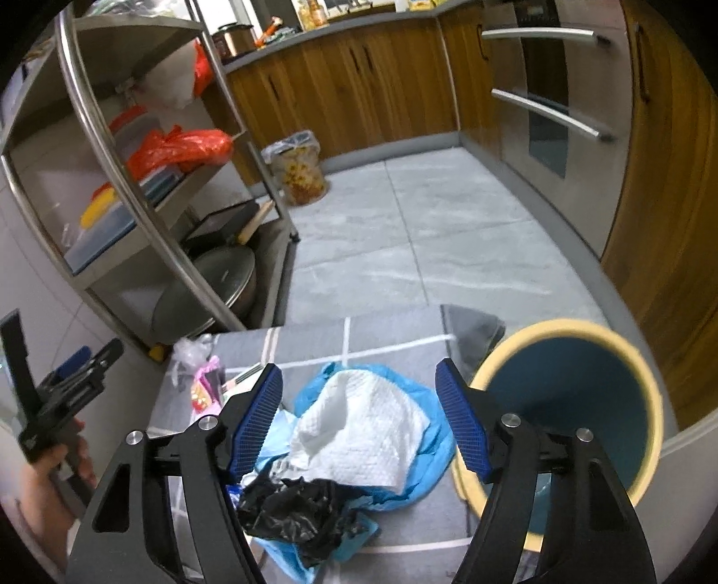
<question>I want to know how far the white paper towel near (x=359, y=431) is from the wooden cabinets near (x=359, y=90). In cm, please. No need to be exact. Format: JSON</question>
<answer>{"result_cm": 137}</answer>
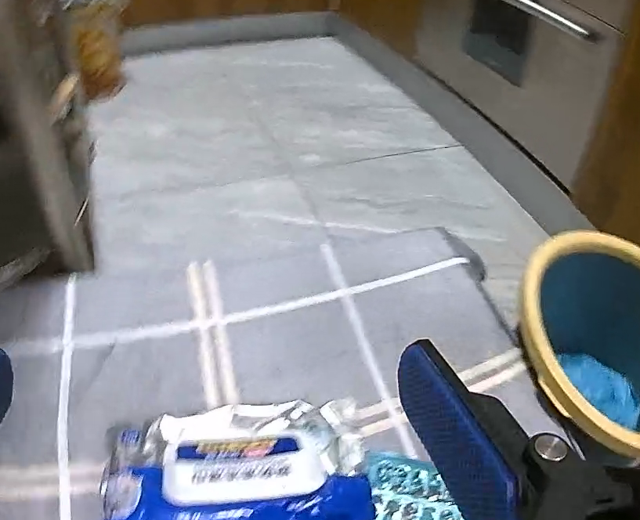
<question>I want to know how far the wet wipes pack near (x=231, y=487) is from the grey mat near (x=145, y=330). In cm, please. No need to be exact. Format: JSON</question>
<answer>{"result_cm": 17}</answer>
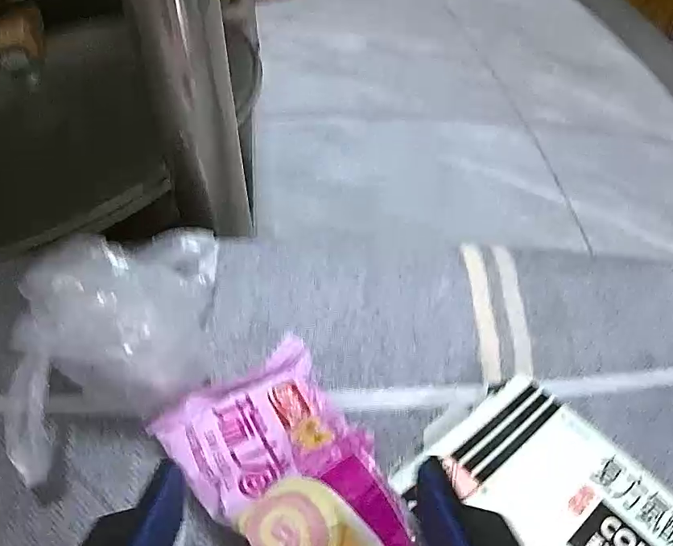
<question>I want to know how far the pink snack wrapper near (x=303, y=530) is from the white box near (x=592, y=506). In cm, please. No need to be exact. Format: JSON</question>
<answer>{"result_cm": 9}</answer>
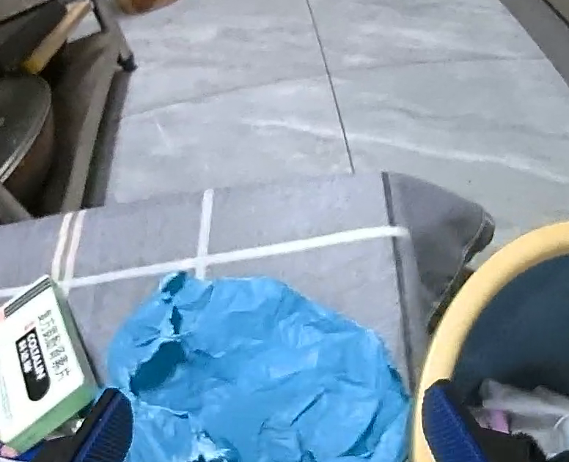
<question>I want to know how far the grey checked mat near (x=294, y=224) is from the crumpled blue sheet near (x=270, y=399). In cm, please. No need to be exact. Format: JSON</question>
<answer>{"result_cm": 13}</answer>
